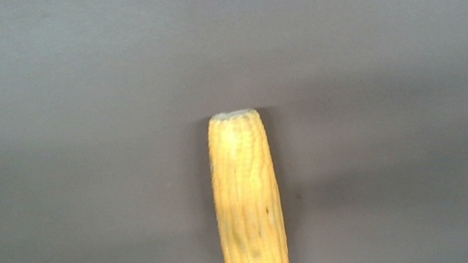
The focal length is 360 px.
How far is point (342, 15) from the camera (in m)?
0.255
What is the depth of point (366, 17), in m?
0.257
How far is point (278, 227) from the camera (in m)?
0.265
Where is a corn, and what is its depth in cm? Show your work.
Pixel: (248, 221)
Endpoints: (216, 215), (281, 204)
Span in pixels = √((281 − 216)² + (215 − 204)²) = 66 px
Real span ≈ 4.8 cm
Depth = focal length × real span ÷ span in pixels = 360 × 4.8 ÷ 66 = 26.2 cm
